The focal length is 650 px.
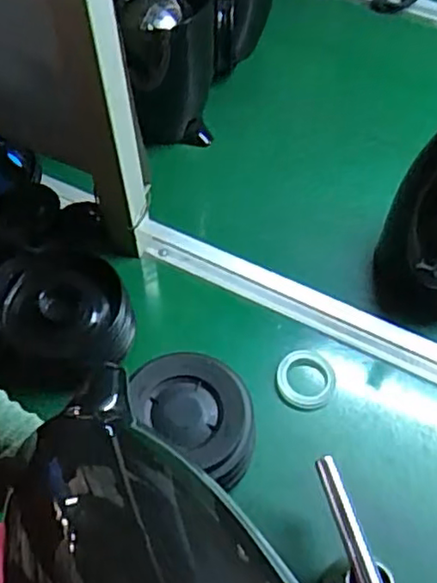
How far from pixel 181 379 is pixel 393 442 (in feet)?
0.666

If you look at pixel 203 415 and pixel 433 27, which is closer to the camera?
pixel 203 415

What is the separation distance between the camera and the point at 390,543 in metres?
0.561

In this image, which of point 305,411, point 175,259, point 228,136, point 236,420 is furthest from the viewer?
point 228,136

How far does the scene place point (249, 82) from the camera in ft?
2.810

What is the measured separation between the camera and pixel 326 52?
0.865 metres

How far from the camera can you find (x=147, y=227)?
28.51 inches

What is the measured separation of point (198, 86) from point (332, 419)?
0.398 metres

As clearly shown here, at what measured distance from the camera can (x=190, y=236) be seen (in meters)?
0.727

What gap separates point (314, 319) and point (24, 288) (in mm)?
289

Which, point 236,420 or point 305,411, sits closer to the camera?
point 236,420

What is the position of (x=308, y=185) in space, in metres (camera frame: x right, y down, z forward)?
(0.103, -0.121, 0.752)

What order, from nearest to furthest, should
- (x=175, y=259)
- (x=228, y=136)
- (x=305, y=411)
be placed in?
1. (x=305, y=411)
2. (x=175, y=259)
3. (x=228, y=136)

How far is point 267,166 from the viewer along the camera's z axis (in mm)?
773

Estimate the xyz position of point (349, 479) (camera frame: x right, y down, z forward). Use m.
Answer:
(0.119, 0.170, 0.587)

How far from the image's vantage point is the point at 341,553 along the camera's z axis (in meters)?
0.542

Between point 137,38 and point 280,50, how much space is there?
285 mm

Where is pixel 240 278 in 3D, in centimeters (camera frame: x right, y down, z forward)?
(2.3, -1.3, 69.1)

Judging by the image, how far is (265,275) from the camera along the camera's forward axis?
68.7 cm

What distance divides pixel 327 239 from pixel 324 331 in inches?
4.32

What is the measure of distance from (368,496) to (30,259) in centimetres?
39.7

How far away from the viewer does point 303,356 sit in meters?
0.635
